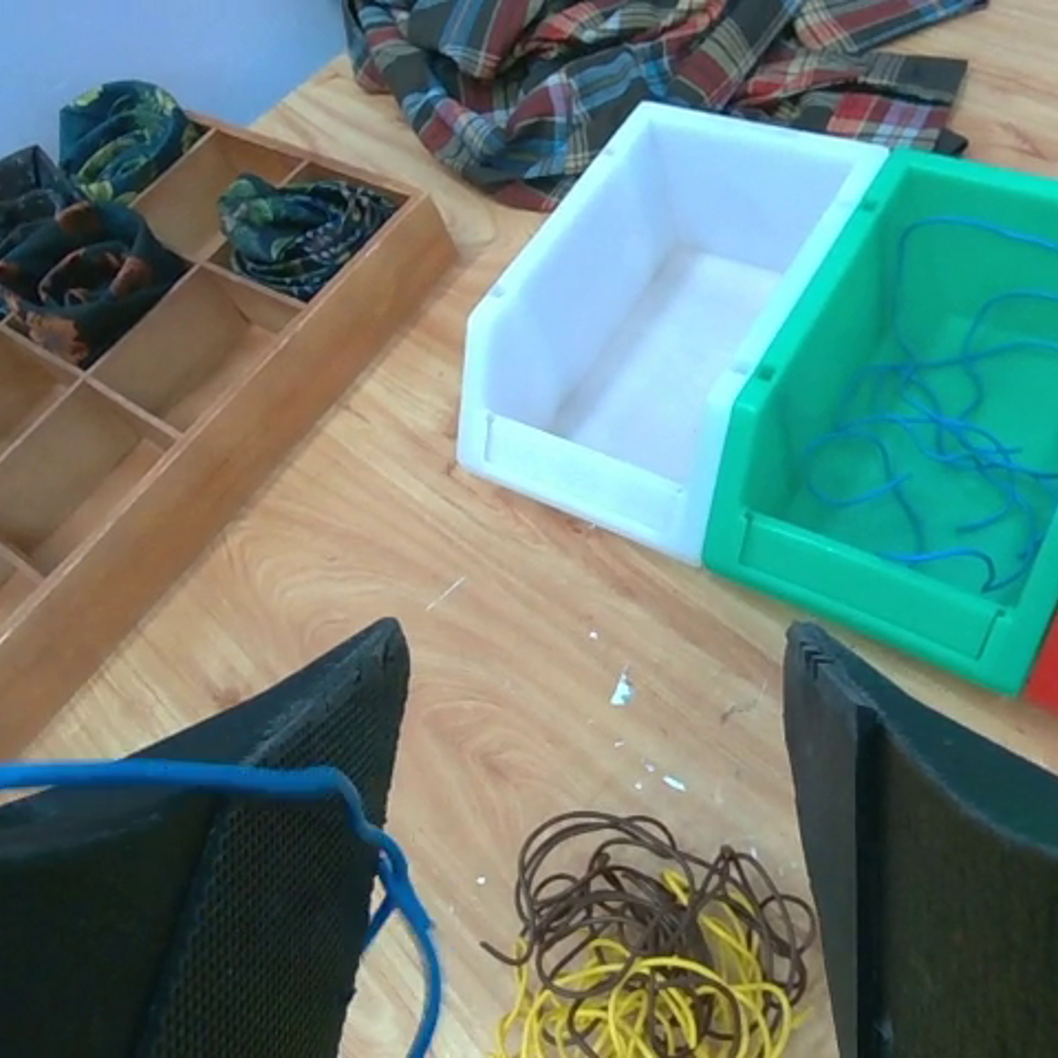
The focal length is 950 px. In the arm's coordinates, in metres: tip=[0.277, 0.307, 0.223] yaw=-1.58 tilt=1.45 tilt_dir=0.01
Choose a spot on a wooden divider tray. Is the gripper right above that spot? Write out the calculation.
Wooden divider tray: at (38, 474)
Where the gripper would land: (729, 896)
Offset right in the image ≈ -0.326 m
Offset up in the image ≈ 0.207 m
Image right, in the arm's axes = (cos(yaw), sin(yaw)) = (cos(-1.58), sin(-1.58)) = (-0.009, -1.000)
Image up, in the arm's axes = (-sin(yaw), cos(yaw)) = (1.000, -0.009)
Move = offset right · image right + offset up · image up = -0.326 · (-0.009, -1.000) + 0.207 · (1.000, -0.009) = (0.210, 0.324) m
Goal = tip + move = (0.277, 0.307) + (0.210, 0.324) = (0.487, 0.631) m
Length of the move = √(0.210² + 0.324²) = 0.386 m
Lined up (within 0.02 m)? 0.386 ≥ 0.02, so no
